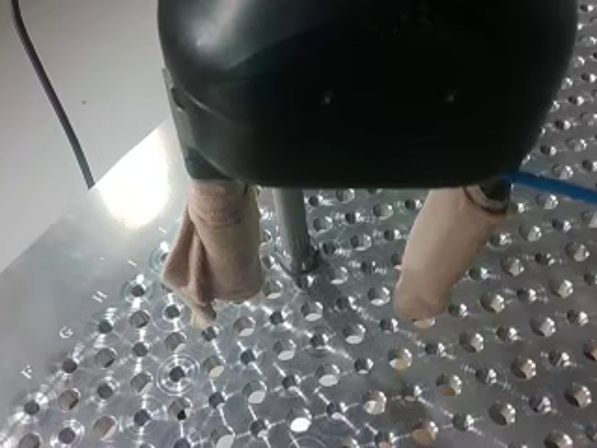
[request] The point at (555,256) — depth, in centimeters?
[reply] 23.5 cm.
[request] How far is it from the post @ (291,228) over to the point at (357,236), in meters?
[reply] 0.041 m.
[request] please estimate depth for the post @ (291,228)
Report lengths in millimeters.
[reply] 223 mm.
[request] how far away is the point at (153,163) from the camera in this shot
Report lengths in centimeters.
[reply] 29.1 cm.
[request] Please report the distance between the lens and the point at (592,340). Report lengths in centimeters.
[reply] 21.2 cm.
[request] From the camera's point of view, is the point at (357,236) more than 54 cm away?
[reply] No.
